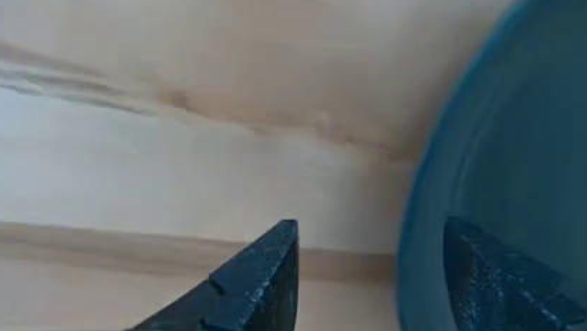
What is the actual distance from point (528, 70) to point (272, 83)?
0.248 feet

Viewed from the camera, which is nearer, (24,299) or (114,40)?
(114,40)

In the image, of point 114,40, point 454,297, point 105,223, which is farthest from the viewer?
point 105,223

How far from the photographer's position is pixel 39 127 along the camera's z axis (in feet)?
0.42

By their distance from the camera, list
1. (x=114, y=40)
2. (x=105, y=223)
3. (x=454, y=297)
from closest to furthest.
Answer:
(x=454, y=297) → (x=114, y=40) → (x=105, y=223)

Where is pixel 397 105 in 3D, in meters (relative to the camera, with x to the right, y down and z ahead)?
(0.032, -0.018, 0.138)

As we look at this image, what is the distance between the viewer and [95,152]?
133mm

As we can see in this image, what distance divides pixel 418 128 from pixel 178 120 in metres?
0.07

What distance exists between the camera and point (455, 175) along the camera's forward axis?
5.52 inches

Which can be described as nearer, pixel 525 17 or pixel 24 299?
pixel 525 17

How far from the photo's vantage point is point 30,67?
122mm

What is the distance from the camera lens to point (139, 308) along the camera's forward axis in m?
0.15

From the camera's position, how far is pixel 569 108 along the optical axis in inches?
5.43

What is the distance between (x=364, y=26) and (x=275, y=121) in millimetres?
37

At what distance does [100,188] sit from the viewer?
137 mm

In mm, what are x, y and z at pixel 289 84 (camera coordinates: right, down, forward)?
(-1, -23, 132)

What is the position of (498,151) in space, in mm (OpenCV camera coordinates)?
(65, -5, 140)

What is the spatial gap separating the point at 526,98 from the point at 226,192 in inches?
3.77

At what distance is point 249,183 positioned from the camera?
14.2 cm

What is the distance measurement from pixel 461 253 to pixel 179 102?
0.08m

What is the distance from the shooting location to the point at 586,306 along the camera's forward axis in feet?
0.21

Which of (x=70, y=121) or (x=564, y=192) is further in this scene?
(x=564, y=192)

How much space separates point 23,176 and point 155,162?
0.04 meters
